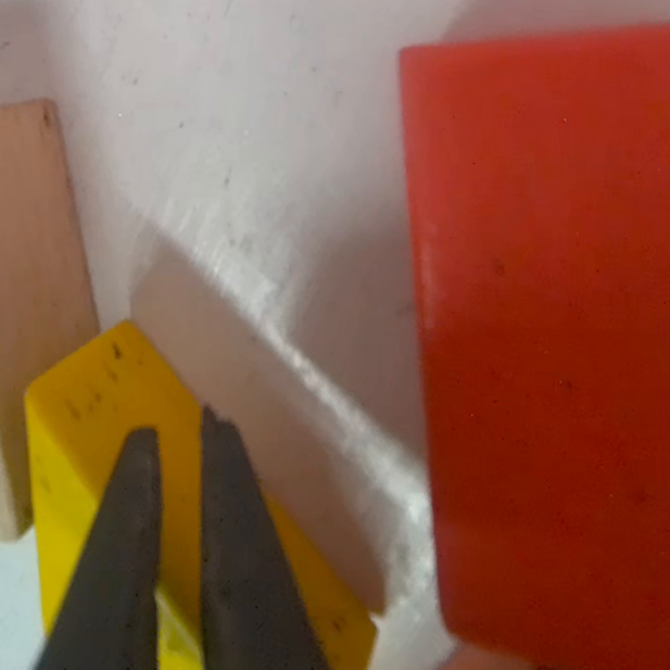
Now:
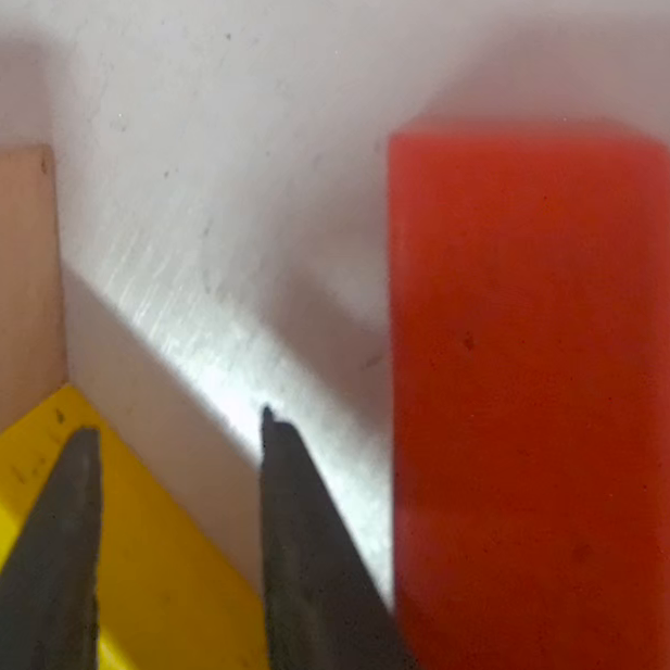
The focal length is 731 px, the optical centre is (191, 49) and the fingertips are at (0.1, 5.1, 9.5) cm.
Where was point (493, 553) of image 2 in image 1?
[542, 501]
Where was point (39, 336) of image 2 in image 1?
[61, 293]
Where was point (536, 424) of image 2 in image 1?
[583, 354]
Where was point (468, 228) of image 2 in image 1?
[491, 142]
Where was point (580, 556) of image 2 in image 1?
[641, 501]
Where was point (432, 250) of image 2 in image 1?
[453, 170]
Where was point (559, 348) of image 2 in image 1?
[604, 268]
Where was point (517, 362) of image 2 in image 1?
[557, 287]
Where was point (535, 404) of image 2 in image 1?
[581, 333]
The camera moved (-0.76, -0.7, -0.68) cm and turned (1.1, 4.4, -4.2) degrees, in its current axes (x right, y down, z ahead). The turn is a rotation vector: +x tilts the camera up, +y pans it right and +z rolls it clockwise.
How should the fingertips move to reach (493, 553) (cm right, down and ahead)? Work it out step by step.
Same point in image 1: (542, 501)
Lens distortion: small
Without the rotation = (542, 501) rotated by (-1.1, -4.4, 4.2) degrees = (446, 528)
Shift in x = 446 - 493 = -47 px
Pixels from centre = 446 - 191 = 255 px
Depth = (focal length * move right - pixels from centre * move ahead) / shift = (731 * (-0.76) - 255 * (-0.68)) / (-47) = (-555.56 - (-173.4)) / (-47) = -382.16 / (-47) = 8.1 cm
Right of the camera ~ 3.4 cm
Down from the camera ~ 5.2 cm
Offset = (right, down, depth) - fingertips = (3.4, 5.2, 8.1) - (0.1, 5.1, 9.5) = (3.3, 0.1, -1.4) cm
Between the fingers? maybe
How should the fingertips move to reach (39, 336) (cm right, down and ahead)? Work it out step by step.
Same point in image 1: (61, 293)
Lens distortion: small
Without the rotation = (61, 293) rotated by (-1.1, -4.4, 4.2) degrees = (-17, 301)
Shift in x = -17 - 39 = -56 px
Pixels from centre = -17 - 191 = -208 px
Depth = (focal length * move right - pixels from centre * move ahead) / shift = (731 * (-0.76) - (-208) * (-0.68)) / (-56) = (-555.56 - 141.44) / (-56) = -697 / (-56) = 12.4 cm
Right of the camera ~ -2.6 cm
Down from the camera ~ 4.5 cm
Offset = (right, down, depth) - fingertips = (-2.6, 4.5, 12.4) - (0.1, 5.1, 9.5) = (-2.7, -0.6, 2.9) cm
Between the fingers? no
